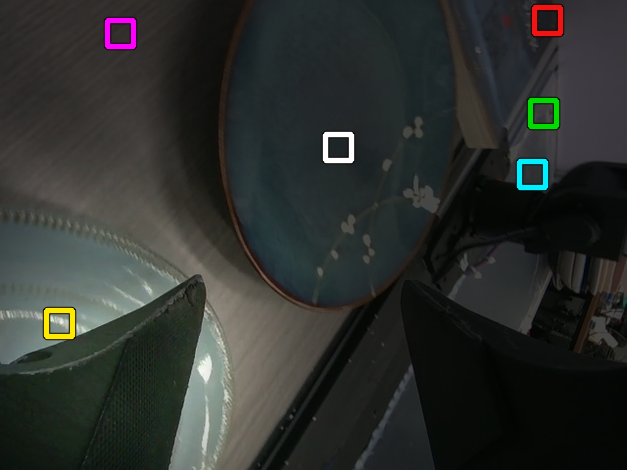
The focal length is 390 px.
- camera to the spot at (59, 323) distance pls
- 15.3 cm
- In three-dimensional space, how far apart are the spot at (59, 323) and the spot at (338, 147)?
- 18.1 cm
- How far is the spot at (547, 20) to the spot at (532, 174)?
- 24.7 cm
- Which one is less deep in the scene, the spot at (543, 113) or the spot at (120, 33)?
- the spot at (120, 33)
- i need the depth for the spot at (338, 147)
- 25.3 cm
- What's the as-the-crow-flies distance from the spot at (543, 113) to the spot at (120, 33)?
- 58.4 cm
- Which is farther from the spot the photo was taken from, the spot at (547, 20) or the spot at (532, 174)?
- the spot at (532, 174)
